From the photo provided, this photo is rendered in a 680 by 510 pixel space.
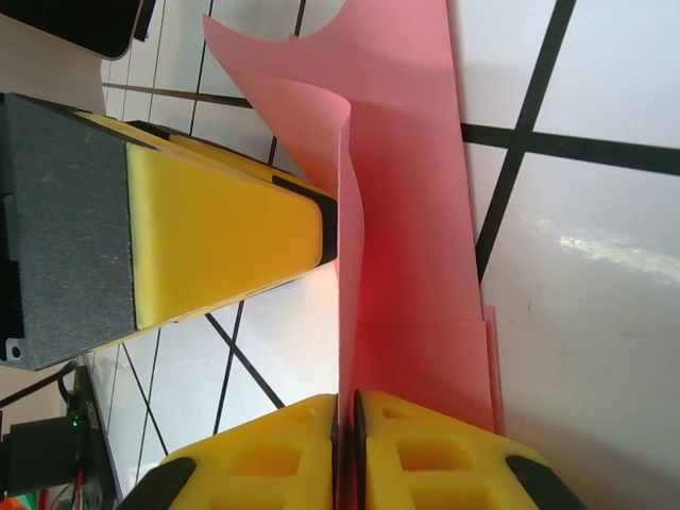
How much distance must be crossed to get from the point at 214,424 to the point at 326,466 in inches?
5.84

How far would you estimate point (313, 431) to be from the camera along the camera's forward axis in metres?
0.072

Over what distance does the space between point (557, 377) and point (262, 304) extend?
0.111m

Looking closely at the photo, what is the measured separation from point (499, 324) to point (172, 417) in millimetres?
216

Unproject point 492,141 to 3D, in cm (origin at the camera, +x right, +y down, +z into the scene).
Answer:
(3.2, -2.5, 8.8)

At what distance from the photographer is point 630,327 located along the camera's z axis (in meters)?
0.067

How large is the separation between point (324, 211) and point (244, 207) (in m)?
0.028

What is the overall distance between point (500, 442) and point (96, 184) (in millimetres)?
85

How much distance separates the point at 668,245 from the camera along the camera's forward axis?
6.3cm

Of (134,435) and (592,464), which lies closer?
(592,464)

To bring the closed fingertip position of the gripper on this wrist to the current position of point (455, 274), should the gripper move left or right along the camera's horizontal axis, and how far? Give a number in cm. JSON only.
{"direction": "right", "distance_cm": 2.3}

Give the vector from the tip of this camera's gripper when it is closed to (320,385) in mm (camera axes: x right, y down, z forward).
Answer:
(-8, 5, 38)

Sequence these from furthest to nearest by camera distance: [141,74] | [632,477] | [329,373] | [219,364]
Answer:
[141,74], [219,364], [329,373], [632,477]

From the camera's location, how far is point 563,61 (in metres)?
0.077

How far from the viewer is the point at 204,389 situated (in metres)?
0.204

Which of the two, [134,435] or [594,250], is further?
[134,435]

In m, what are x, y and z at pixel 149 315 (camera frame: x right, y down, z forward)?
(-0.036, 0.011, 0.079)

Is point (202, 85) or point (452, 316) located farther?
point (202, 85)

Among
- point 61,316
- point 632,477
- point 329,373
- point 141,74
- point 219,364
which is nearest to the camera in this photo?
point 632,477

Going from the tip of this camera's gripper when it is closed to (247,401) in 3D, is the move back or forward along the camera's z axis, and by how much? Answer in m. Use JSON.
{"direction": "forward", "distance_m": 0.075}

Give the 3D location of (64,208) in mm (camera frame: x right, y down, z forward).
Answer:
(-54, -10, 82)

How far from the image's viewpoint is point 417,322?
98 mm

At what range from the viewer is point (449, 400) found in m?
0.090

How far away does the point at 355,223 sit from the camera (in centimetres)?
9.8

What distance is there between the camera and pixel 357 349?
109 mm

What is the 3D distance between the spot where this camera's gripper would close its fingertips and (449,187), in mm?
55

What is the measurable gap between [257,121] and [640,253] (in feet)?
0.476
